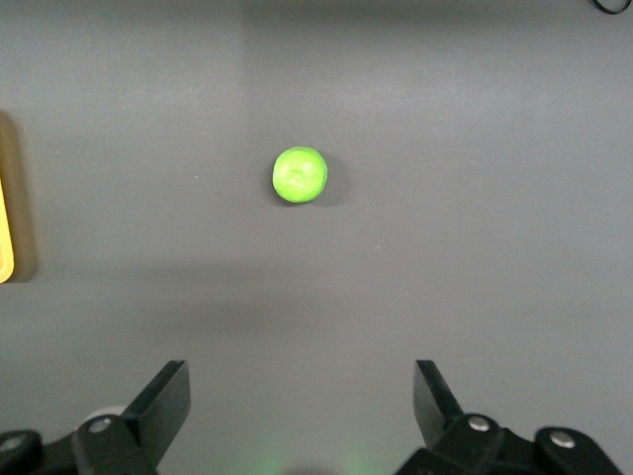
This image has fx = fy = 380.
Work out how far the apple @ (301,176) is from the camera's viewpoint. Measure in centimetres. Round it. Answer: 48 centimetres.
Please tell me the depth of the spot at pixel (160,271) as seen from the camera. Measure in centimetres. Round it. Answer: 59 centimetres.
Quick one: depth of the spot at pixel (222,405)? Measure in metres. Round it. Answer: 0.64 metres.
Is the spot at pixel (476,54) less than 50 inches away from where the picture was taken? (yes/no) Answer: Yes.
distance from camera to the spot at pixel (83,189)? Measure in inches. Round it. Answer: 22 inches.
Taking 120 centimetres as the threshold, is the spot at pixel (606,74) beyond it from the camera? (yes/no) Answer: No.
